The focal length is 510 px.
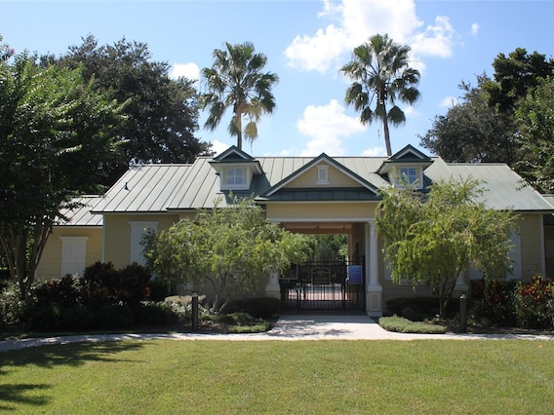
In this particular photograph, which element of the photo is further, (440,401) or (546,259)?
(546,259)

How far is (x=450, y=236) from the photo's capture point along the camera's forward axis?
13676 mm

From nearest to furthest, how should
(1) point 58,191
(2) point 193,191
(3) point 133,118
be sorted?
(1) point 58,191, (2) point 193,191, (3) point 133,118

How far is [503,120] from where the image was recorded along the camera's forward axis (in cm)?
3424

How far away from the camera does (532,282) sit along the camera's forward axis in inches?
580

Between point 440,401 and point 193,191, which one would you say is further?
point 193,191

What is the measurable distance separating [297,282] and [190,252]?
555 centimetres

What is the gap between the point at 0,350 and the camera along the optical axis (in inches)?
413

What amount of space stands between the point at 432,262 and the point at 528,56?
51.3ft

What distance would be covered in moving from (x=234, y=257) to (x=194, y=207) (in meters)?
5.36

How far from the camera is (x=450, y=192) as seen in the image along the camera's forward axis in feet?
48.6

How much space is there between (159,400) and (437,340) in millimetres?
7132

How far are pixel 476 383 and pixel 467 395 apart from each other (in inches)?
27.6

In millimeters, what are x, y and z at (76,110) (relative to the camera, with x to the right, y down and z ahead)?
(-5811, -2815, 14822)

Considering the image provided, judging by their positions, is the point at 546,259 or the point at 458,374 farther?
the point at 546,259

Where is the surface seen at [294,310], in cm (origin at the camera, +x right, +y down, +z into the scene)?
(64, 387, 1902)

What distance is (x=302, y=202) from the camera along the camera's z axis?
1780 centimetres

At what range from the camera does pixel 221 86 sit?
28714 millimetres

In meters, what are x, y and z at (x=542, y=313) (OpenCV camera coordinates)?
(7.31, 2.91, 13.78)

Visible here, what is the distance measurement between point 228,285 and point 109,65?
2829cm

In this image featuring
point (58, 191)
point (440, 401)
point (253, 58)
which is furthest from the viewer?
point (253, 58)

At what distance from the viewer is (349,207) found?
17.9m

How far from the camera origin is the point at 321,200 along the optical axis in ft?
58.0
